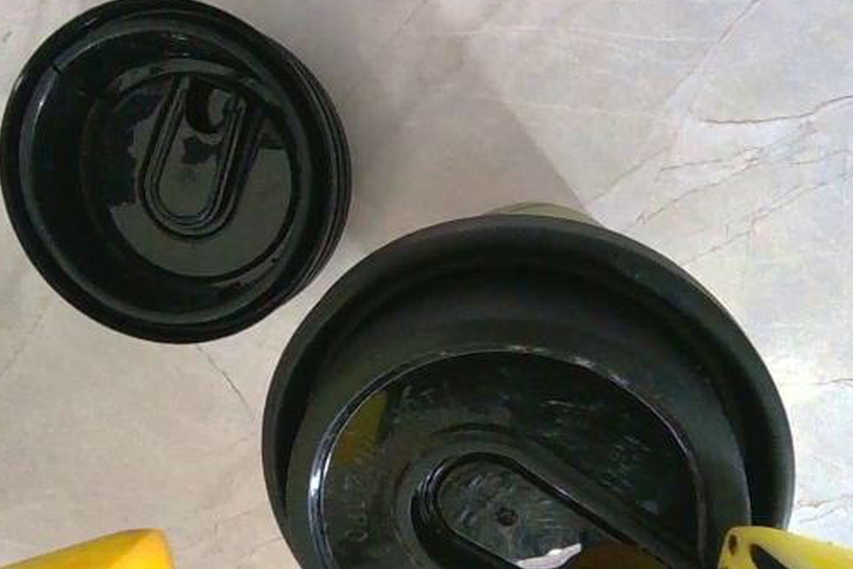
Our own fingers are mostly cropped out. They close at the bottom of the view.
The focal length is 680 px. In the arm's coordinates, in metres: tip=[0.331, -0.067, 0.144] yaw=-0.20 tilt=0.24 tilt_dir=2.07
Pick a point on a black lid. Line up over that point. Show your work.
Black lid: pixel (530, 482)
Where the gripper would land: (462, 498)
Gap right in the image ≈ 0.011 m
Gap up in the image ≈ 0.004 m
Image right, in the arm's axes = (cos(yaw), sin(yaw)) = (cos(-0.20), sin(-0.20)) = (0.980, -0.199)
Image up, in the arm's axes = (-sin(yaw), cos(yaw)) = (0.199, 0.980)
Move = gap right * image right + gap up * image up = 0.011 * (0.980, -0.199) + 0.004 * (0.199, 0.980) = (0.012, 0.002) m
Goal = tip + move = (0.331, -0.067) + (0.012, 0.002) = (0.343, -0.065) m
Distance to move = sqrt(0.012^2 + 0.002^2) = 0.012 m
Lined up before the move (within 0.02 m)? 0.012 < 0.02, so yes
